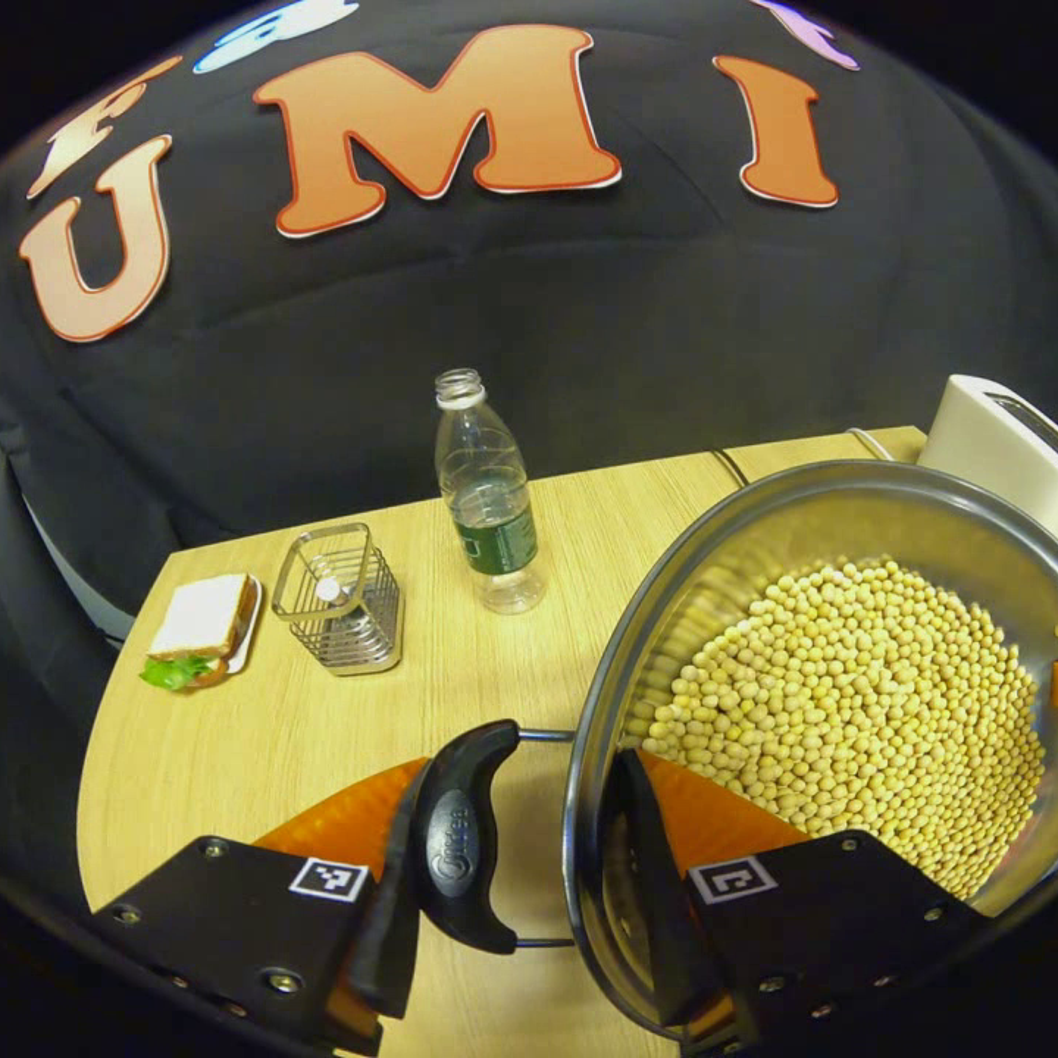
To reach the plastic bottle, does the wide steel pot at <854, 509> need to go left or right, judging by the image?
left
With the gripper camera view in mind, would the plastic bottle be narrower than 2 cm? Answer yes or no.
no
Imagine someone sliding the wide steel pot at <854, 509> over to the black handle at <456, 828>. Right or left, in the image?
left
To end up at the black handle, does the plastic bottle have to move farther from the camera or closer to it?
closer
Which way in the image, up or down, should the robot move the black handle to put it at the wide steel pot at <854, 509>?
up
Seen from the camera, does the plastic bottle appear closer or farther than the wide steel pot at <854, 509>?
farther
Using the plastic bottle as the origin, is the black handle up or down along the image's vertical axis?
down
